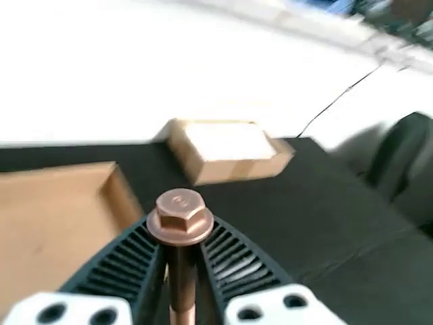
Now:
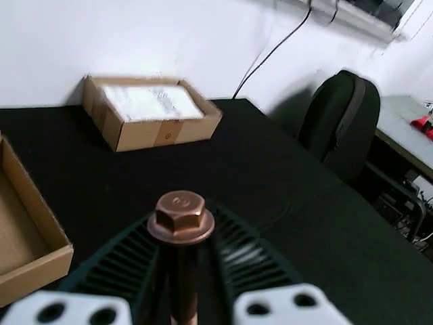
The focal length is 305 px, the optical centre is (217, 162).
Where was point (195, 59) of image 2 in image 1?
[266, 102]
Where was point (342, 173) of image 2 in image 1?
[413, 217]
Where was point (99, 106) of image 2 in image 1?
[182, 144]
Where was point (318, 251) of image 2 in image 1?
[386, 300]
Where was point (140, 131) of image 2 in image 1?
[216, 168]
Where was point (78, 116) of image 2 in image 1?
[163, 152]
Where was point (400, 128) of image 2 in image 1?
out of view
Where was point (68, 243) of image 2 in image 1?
hidden
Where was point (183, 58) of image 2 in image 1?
[255, 102]
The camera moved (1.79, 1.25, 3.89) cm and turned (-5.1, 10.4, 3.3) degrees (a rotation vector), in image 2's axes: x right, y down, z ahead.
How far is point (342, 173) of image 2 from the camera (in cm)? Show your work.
Match in image 1: (413, 217)
Lens distortion: small
Without the rotation = (413, 217) rotated by (5.1, -10.4, -3.3) degrees = (343, 177)
Disparity in y = 177 - 173 = 4 px, too small to triangulate
Depth by eye: about 102.3 cm
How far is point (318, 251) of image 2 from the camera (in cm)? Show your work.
Match in image 1: (386, 300)
Lens distortion: small
Without the rotation = (386, 300) rotated by (5.1, -10.4, -3.3) degrees = (321, 252)
Disparity in x = 321 - 318 = 3 px, too small to triangulate
Depth by eye: about 42.1 cm
